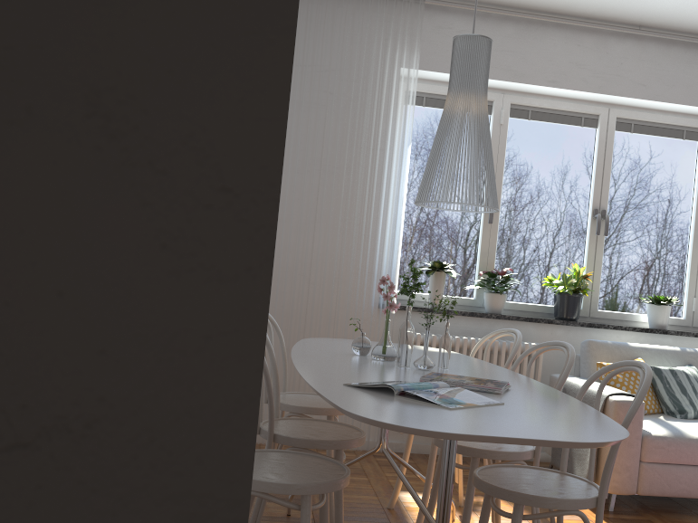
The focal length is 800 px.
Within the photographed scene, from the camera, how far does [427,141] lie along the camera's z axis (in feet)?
17.7

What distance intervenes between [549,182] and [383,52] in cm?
147

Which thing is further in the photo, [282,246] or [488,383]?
[282,246]

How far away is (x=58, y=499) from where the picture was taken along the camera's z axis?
322mm

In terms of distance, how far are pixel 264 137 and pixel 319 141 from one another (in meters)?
4.70

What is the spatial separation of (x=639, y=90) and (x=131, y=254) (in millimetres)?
5491

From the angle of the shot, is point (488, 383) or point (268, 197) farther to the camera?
point (488, 383)

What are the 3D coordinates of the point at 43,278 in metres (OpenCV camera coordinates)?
(-0.12, 0.01, 0.32)

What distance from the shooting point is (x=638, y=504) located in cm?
435

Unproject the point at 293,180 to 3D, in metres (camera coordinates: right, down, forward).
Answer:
(-0.34, -0.50, 4.99)

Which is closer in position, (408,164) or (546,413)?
(546,413)

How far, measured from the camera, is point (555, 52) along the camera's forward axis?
17.2ft

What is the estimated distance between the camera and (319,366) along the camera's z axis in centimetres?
282

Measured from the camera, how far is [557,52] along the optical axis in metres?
5.24

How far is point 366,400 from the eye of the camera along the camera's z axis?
7.13 ft

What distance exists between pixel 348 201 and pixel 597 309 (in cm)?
191

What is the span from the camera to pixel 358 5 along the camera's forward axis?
5019 millimetres

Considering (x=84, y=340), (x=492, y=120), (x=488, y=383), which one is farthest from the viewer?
(x=492, y=120)

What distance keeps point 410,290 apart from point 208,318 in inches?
107

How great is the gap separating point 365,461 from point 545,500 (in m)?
2.53

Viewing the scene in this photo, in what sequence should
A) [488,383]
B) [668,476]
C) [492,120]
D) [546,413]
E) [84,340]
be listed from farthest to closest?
[492,120]
[668,476]
[488,383]
[546,413]
[84,340]

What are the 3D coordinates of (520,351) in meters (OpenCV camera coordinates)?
(1.07, 0.56, 4.98)

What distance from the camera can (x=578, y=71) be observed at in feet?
17.2
